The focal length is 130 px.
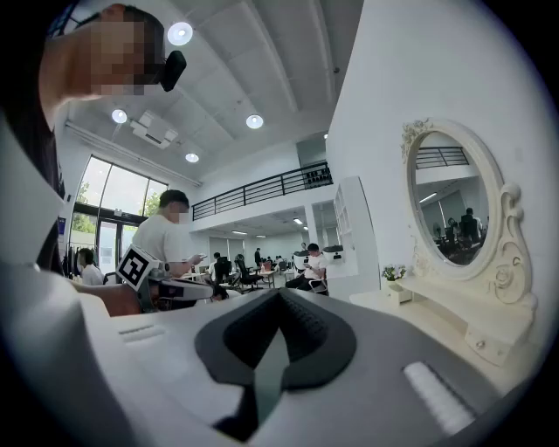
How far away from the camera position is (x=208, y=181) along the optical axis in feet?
19.067

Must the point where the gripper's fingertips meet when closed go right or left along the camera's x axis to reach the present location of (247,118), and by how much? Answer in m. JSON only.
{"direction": "left", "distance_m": 1.010}

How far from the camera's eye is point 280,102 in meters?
3.603

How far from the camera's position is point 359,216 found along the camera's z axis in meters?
1.398

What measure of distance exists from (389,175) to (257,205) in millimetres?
4129

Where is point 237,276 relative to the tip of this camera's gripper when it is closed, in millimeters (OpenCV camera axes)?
(-1098, 1338, 3124)

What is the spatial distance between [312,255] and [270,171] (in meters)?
3.554

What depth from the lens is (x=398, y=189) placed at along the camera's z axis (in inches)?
26.52

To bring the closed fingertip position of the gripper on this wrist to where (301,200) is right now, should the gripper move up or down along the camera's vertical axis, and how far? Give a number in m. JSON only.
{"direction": "up", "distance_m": 0.774}

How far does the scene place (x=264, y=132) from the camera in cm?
458.0

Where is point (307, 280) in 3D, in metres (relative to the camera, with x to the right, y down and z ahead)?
(0.499, 1.030, 2.225)

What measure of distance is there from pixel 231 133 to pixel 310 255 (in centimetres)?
520.1

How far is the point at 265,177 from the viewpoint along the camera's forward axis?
15.530ft

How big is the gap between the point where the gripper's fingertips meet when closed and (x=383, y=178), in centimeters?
119.2

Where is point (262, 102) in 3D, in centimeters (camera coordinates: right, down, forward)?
(-57.0, -412.8, 353.0)

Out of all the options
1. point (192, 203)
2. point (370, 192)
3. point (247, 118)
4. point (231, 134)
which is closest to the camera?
point (370, 192)

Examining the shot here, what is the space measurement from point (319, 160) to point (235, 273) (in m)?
4.676

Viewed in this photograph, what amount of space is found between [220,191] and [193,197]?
1.819 m

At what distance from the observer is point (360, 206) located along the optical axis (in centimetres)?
141.0

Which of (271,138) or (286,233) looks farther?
(286,233)

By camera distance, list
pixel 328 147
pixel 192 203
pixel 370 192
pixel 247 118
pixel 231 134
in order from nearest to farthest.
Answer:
pixel 370 192 → pixel 328 147 → pixel 247 118 → pixel 231 134 → pixel 192 203

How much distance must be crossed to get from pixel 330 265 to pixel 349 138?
2042 millimetres

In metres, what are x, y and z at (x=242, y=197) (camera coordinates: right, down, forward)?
(-1.424, -0.995, 4.926)

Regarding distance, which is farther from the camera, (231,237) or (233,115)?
(231,237)

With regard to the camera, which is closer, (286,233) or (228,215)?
(228,215)

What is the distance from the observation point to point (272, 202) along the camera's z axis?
172.21 inches

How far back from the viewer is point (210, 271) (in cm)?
323.4
